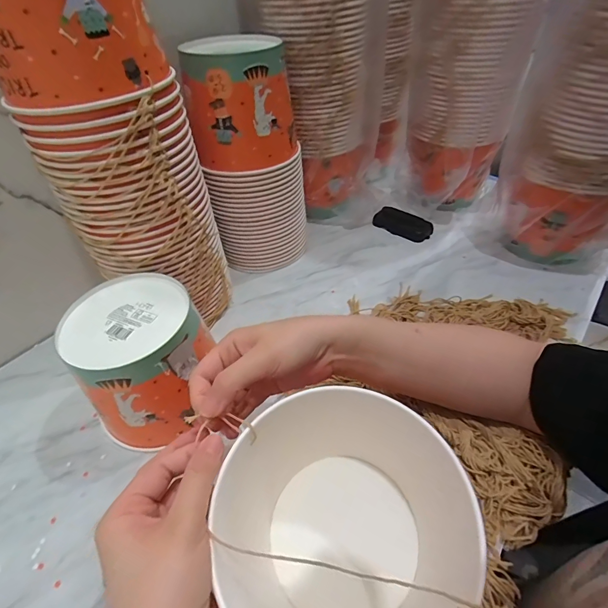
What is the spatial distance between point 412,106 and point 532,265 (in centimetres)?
33.0

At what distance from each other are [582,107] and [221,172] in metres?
0.445

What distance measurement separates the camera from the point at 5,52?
0.289m

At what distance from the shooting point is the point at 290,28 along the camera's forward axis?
0.487 meters

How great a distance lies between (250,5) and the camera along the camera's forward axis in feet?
1.636

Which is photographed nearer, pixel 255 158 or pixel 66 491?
pixel 66 491

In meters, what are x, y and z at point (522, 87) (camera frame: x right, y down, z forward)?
(0.309, -0.307, 0.509)

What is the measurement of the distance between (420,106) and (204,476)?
63.0 cm

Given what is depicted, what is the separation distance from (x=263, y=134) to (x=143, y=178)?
0.174 meters

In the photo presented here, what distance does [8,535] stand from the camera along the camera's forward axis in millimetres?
350

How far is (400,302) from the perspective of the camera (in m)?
0.524

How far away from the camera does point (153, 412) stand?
1.201ft

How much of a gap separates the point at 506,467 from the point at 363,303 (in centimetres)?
26.8

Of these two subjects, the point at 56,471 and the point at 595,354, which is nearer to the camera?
the point at 595,354

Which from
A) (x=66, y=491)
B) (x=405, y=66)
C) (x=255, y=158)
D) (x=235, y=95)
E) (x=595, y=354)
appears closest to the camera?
(x=595, y=354)

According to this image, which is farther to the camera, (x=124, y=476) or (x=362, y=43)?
(x=362, y=43)

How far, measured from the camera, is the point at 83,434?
41.7cm

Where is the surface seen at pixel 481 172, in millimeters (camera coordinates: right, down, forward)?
(317, -236, 645)

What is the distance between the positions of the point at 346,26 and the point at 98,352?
523 mm

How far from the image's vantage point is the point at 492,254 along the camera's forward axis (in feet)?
1.962

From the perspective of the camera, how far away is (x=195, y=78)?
1.410 feet

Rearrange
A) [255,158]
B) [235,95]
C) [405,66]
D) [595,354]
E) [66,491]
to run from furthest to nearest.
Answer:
1. [405,66]
2. [255,158]
3. [235,95]
4. [66,491]
5. [595,354]

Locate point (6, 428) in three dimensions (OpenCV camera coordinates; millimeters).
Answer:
(-356, 149, 430)
